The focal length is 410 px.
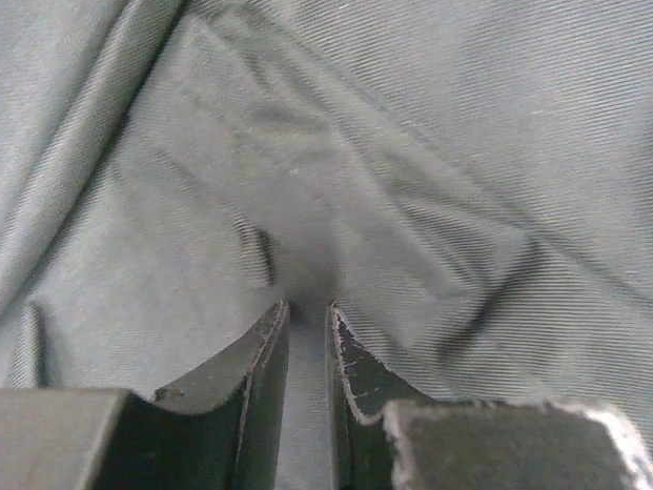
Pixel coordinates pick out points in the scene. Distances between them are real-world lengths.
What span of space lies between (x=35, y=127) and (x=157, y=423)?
4.95 inches

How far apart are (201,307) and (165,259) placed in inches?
0.86

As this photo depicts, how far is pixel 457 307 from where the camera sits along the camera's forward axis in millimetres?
137

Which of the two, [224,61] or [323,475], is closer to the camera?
[224,61]

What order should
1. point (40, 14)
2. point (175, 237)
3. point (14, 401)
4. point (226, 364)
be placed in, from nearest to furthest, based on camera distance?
point (14, 401) < point (226, 364) < point (40, 14) < point (175, 237)

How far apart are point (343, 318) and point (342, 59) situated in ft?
0.266

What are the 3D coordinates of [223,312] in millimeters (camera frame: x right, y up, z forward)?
(-38, -25, 150)

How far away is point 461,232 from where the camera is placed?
0.430 feet

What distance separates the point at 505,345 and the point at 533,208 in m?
0.047

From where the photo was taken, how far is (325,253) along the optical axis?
14.0 cm

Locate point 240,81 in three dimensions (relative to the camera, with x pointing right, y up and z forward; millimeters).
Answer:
(-26, 49, 124)

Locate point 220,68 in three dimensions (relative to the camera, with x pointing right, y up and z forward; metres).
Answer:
(-0.032, 0.053, 0.124)

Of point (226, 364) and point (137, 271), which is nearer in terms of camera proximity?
point (226, 364)

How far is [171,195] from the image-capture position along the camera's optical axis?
0.470 ft

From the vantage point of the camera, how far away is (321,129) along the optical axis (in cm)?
12.6

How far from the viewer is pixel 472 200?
130mm

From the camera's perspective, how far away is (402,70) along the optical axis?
0.126m

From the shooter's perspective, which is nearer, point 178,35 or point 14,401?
point 14,401

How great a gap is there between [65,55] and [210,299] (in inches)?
3.46

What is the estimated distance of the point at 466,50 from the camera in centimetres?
12.2

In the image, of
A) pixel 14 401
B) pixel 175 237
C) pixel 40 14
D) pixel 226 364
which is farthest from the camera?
pixel 175 237

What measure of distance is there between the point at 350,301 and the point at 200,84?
0.085m

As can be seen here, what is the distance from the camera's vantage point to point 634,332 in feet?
0.424
